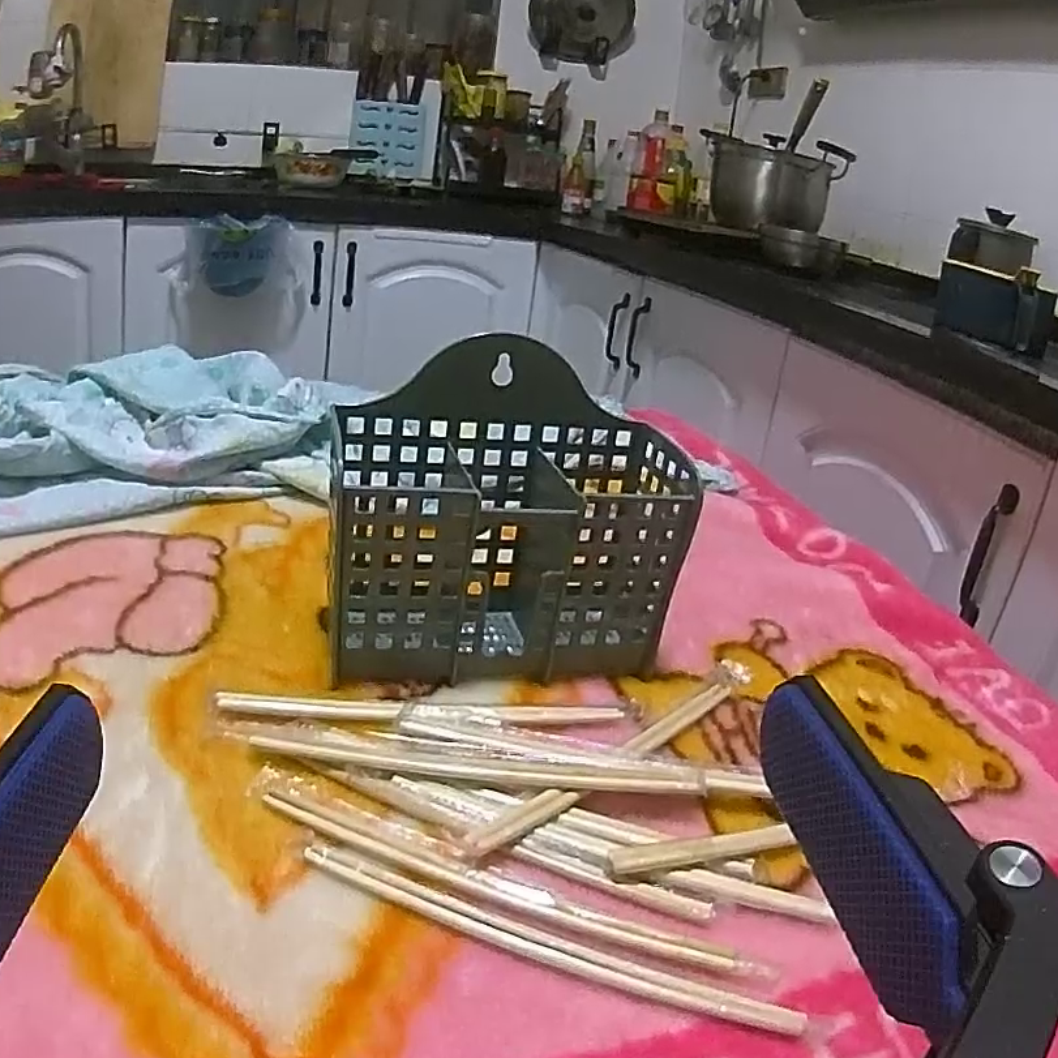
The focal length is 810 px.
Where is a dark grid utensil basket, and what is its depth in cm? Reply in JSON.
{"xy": [509, 527], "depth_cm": 36.8}
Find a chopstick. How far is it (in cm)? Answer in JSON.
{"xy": [538, 946], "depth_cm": 24.2}
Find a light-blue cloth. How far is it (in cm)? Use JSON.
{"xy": [16, 452], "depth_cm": 52.3}
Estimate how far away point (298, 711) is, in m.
0.35
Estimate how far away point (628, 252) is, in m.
1.20
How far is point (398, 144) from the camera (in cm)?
193.7
